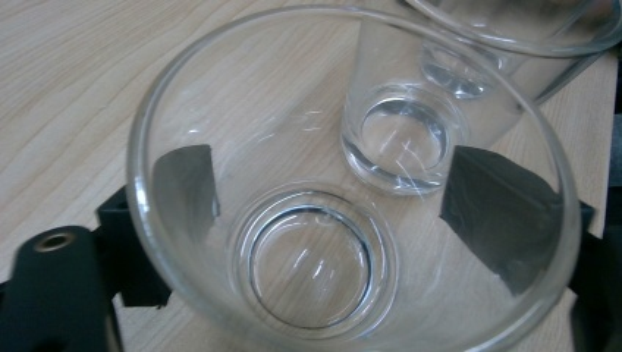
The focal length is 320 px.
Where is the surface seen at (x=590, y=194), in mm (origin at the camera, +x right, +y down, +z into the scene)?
(142, 10, 160)

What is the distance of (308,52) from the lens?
19.8cm

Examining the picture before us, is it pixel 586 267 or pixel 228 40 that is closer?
pixel 586 267

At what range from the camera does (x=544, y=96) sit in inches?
7.86

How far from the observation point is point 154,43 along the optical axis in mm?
187

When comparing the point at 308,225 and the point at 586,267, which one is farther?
the point at 308,225

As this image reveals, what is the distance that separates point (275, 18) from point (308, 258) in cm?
16.3

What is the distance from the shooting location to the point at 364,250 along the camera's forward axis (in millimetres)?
121

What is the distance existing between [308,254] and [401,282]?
0.120 feet

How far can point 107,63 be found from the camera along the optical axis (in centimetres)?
17.5

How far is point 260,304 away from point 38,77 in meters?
0.168

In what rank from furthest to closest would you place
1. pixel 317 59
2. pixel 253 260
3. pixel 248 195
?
1. pixel 317 59
2. pixel 248 195
3. pixel 253 260

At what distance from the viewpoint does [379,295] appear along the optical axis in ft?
0.359

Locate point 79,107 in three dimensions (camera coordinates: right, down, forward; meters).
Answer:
(-0.114, -0.034, 0.156)

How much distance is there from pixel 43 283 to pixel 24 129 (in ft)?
0.432

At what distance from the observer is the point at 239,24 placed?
203 millimetres

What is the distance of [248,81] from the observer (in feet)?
0.591
